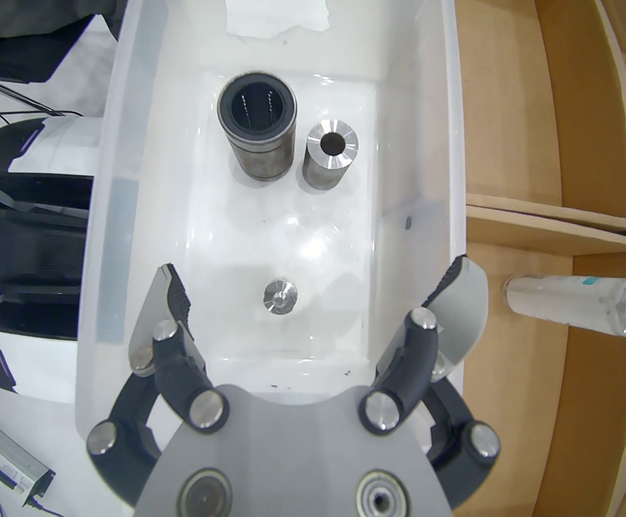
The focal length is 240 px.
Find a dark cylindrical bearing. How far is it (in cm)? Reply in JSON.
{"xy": [257, 108], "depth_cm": 17.2}
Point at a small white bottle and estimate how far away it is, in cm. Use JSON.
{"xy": [535, 293], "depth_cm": 19.0}
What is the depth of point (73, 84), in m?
0.765
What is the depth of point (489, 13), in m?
0.242
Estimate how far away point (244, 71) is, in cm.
22.0
